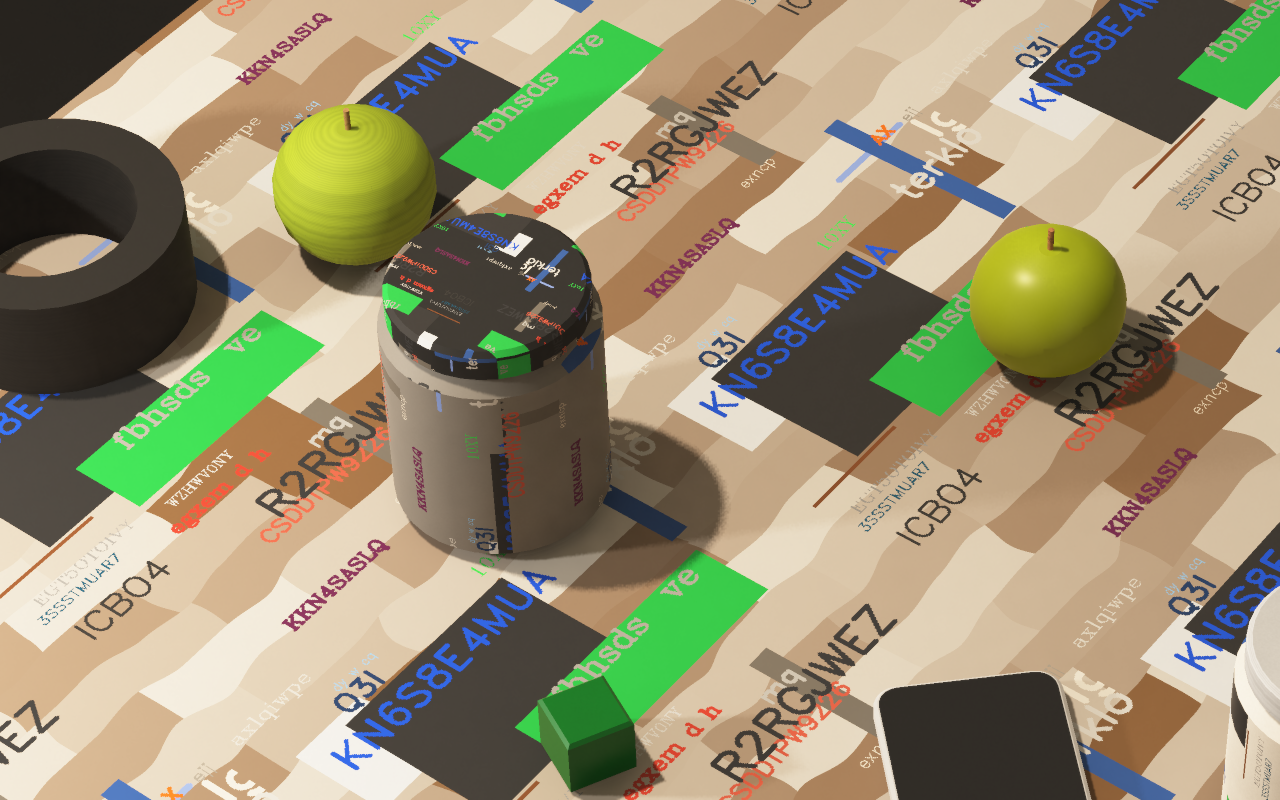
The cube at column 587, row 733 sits 1.57 meters from the camera.
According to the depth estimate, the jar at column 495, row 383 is 1.60 meters from the camera.
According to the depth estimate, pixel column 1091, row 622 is 1.63 meters from the camera.
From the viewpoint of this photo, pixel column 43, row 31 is 3.20 meters away.
